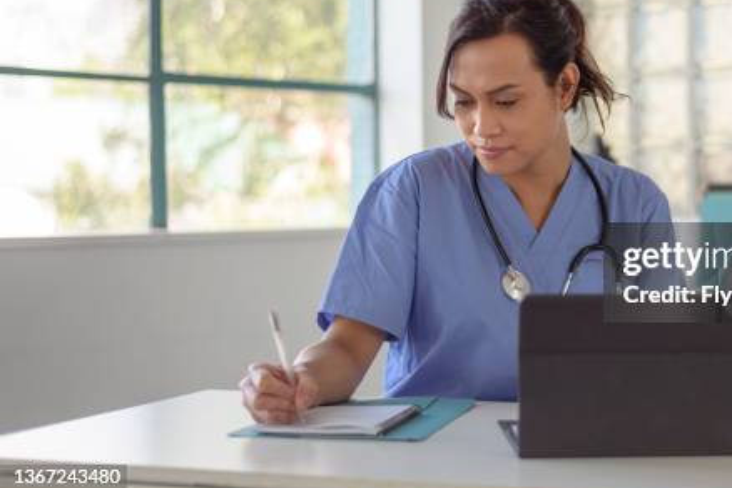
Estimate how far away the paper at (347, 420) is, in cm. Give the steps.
Edge pixels: (256, 424), (400, 424)
True size ≈ 20.9 cm
Size in pixels = 400 - 256 = 144 px
Focal length ≈ 1250 px
Depth = focal length * true size / size in pixels = 1250 * 20.9 / 144 = 181.4 cm
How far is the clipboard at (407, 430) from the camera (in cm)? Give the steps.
Edge pixels: (229, 434), (475, 402)
True size ≈ 36.5 cm
Size in pixels = sqrt((475 - 229)^2 + (434 - 402)^2) = 248 px
Depth = focal length * true size / size in pixels = 1250 * 36.5 / 248 = 184.0 cm
